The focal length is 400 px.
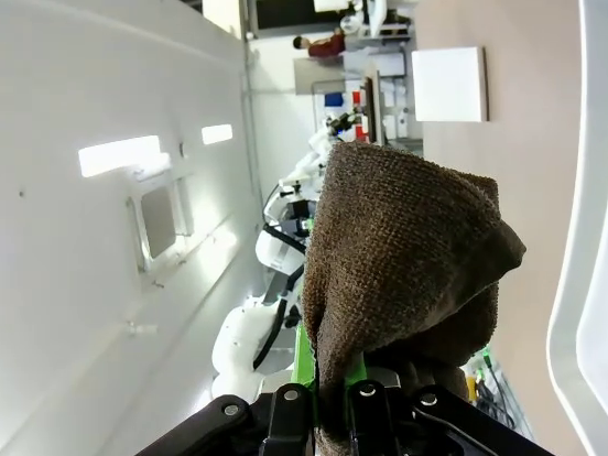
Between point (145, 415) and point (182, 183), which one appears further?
point (182, 183)

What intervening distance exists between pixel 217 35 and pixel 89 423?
4.358 metres

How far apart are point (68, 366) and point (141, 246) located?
108.1cm

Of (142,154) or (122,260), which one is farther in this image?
(142,154)

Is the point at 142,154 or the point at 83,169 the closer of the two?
the point at 83,169

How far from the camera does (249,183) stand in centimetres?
540.1

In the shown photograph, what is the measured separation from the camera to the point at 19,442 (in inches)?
50.96

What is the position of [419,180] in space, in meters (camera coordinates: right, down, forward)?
(0.034, -0.014, 0.115)

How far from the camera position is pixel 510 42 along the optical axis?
0.394 m

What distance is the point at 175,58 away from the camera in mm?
3365

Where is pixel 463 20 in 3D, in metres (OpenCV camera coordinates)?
(0.252, -0.331, 0.548)

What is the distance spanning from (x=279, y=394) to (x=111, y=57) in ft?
9.372

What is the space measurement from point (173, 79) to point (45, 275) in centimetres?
224.9

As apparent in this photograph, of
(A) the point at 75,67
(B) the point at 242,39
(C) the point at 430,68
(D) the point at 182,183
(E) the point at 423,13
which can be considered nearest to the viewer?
(C) the point at 430,68

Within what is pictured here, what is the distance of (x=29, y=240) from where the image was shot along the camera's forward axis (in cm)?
161.5

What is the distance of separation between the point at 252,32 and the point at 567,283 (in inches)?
233.71

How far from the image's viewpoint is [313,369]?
116mm

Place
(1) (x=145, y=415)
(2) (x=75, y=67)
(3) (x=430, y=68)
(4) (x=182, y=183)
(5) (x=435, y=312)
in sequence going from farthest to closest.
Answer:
(4) (x=182, y=183), (1) (x=145, y=415), (2) (x=75, y=67), (3) (x=430, y=68), (5) (x=435, y=312)

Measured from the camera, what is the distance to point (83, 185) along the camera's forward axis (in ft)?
6.792

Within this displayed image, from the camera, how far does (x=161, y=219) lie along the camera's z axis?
300.1 centimetres

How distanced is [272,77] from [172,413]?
458.9 cm

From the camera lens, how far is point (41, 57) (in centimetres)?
166.8

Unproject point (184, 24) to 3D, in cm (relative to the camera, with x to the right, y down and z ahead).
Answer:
(-120.7, -203.0, 356.5)
